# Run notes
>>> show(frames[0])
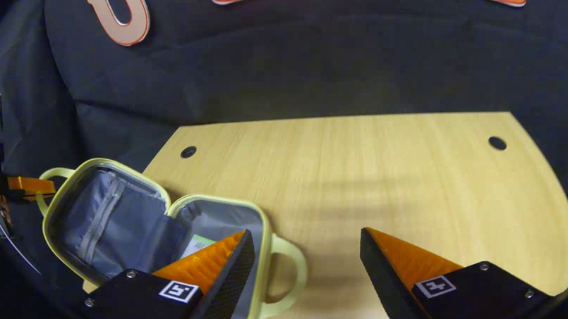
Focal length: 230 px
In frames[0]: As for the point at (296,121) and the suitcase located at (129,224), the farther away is the point at (296,121).
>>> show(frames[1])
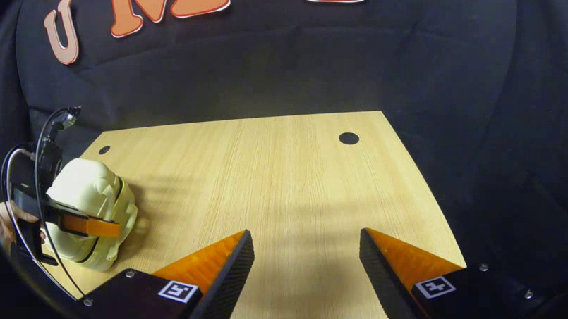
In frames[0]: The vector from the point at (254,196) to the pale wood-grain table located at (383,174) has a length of 264 millimetres.
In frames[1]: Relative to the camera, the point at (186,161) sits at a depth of 549 millimetres.
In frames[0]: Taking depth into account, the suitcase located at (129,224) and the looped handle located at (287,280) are 356 millimetres apart.
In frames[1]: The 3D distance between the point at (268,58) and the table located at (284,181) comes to 344 millimetres.
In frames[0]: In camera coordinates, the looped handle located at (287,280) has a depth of 309 millimetres.
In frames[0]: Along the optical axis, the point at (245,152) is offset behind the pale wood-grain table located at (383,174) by 145 millimetres.
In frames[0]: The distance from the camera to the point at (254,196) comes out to 457 millimetres.
